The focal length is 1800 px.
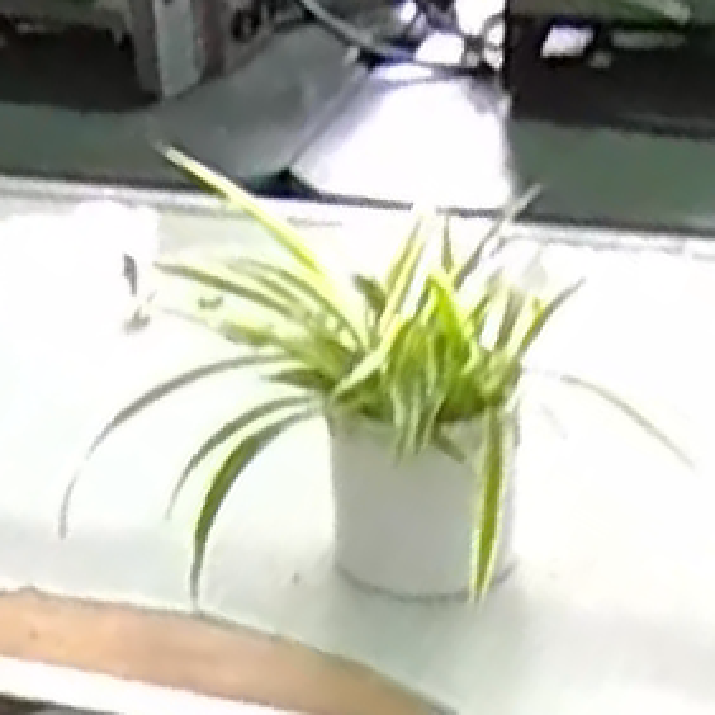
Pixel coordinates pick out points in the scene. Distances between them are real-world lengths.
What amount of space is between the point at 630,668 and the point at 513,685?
0.053m

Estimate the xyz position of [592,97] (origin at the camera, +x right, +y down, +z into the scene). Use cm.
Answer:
(18.2, -20.2, 141.4)

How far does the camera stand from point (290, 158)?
54.10 inches

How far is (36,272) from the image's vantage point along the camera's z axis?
1.481 m

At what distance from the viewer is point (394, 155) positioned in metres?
1.369

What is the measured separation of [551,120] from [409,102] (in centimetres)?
12.3

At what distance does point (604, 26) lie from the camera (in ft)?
4.589

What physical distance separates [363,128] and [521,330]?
0.558m

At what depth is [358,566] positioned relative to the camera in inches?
34.02

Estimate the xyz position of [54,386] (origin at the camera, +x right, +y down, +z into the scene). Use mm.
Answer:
(-253, 24, 1494)

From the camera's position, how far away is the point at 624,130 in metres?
1.363

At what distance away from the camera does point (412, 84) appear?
1461 millimetres

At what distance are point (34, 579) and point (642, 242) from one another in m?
0.482

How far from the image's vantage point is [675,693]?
800 millimetres

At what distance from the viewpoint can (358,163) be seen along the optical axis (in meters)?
1.362

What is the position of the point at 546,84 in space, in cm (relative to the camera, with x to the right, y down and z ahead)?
(14.8, -21.4, 143.0)
